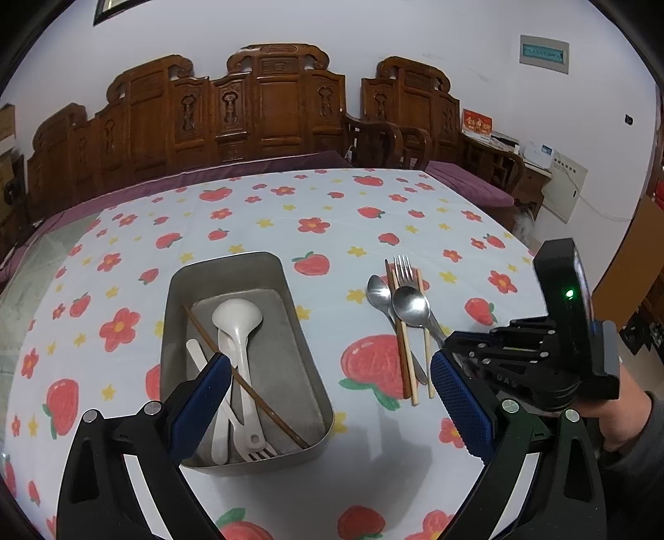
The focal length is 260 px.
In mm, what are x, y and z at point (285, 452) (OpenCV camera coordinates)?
(-37, 135, 169)

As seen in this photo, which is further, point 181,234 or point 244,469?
point 181,234

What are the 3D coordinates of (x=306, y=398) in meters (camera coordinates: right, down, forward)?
(-0.022, 0.102, 0.209)

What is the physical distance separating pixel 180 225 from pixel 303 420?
1.354 feet

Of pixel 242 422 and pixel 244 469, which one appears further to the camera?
pixel 242 422

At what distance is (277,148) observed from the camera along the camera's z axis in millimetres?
1135

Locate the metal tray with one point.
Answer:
(307, 374)

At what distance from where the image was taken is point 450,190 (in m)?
0.650

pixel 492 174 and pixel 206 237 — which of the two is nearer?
pixel 206 237

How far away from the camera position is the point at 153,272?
316 mm

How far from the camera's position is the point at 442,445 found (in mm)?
175

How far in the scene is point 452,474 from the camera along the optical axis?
0.502 feet

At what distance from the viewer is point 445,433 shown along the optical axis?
7.24 inches

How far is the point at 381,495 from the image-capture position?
145mm

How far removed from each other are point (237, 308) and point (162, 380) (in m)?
0.110

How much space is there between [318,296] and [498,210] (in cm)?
114.7

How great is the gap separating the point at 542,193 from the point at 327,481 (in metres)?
2.001

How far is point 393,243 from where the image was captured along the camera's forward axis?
1.328 ft
